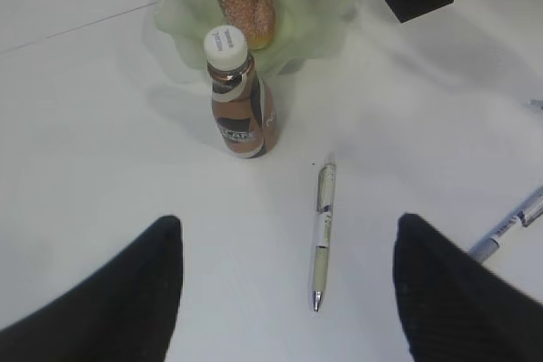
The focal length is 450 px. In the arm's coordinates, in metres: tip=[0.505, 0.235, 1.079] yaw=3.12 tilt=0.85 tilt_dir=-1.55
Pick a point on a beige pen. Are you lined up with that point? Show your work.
Beige pen: pixel (323, 235)
Spot straight below the gripper: (300, 327)
Gap right in the picture: about 0.022 m
Gap up in the picture: about 0.077 m
Picture right, in the arm's axes = (cos(yaw), sin(yaw)) = (cos(3.12), sin(3.12)) = (-1.000, 0.022)
Picture up, in the arm's axes = (-sin(yaw), cos(yaw)) = (-0.022, -1.000)
Move = gap right * picture right + gap up * picture up = 0.022 * (-1.000, 0.022) + 0.077 * (-0.022, -1.000) = (-0.024, -0.077) m
Target = tip + move = (0.505, 0.235) + (-0.024, -0.077) = (0.481, 0.158) m
Distance to move = sqrt((-0.024)^2 + (-0.077)^2) = 0.081 m
Lined up (within 0.02 m)? 0.081 >= 0.02, so no
